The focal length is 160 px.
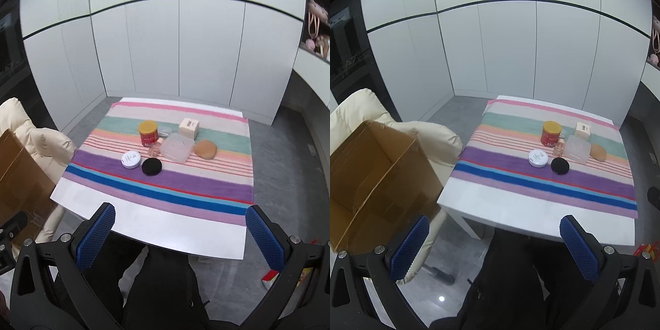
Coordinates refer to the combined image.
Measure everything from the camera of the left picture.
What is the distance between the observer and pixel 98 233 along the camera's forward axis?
84 millimetres

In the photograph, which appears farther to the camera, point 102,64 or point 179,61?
point 102,64

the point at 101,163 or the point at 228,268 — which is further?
the point at 228,268

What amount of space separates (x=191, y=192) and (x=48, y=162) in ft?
1.919

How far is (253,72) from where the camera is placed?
89.1 cm

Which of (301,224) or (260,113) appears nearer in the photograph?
(301,224)

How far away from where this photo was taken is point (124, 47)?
109.5 centimetres

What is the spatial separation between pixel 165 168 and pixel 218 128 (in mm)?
237

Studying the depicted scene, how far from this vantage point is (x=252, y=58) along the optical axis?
806 mm

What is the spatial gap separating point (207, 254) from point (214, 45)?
48.53 inches

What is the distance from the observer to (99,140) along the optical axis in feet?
1.651

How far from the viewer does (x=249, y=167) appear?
39.6cm

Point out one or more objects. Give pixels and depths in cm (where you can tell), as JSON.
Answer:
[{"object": "clear lidded box", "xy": [178, 147]}, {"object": "white round tin", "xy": [131, 159], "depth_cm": 42.2}, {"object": "yellow lid", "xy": [149, 130], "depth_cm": 42.4}, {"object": "open cardboard box", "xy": [6, 178]}, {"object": "tan sponge", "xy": [205, 149], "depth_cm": 43.2}, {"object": "small pink bottle", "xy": [155, 149], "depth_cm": 45.1}]

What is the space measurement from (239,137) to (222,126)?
74 millimetres

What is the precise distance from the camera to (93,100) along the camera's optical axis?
146.9 cm

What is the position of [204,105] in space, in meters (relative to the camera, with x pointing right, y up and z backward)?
(0.156, 0.241, -0.589)

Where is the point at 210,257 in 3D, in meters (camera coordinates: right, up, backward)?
(0.092, -0.195, -0.279)

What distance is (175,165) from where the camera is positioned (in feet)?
1.383
